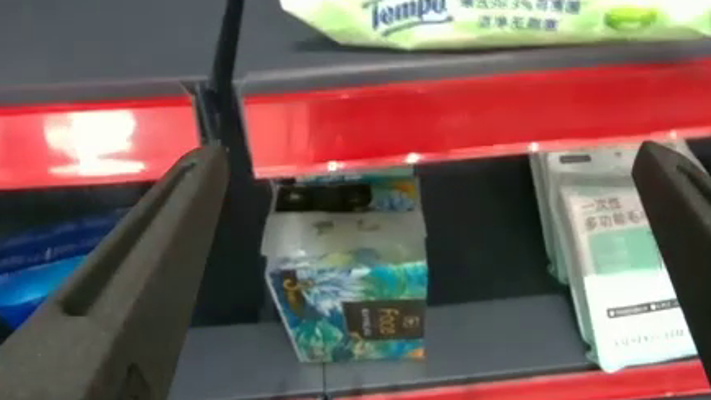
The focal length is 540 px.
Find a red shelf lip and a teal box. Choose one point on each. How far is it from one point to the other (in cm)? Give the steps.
Red shelf lip: at (412, 122), depth ~ 25.6 cm
Teal box: at (346, 274), depth ~ 44.5 cm
Difference in the image plane ~ 11.6 cm
Depth difference = 44.5 - 25.6 = 18.9 cm
Distance = sqrt(difference in the image plane**2 + depth difference**2) = sqrt(11.6**2 + 18.9**2) = 22.2 cm
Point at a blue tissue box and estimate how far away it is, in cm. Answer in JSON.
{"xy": [22, 263], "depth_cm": 49.7}
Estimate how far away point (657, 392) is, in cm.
58.4
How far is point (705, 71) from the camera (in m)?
0.26
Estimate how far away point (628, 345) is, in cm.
55.9
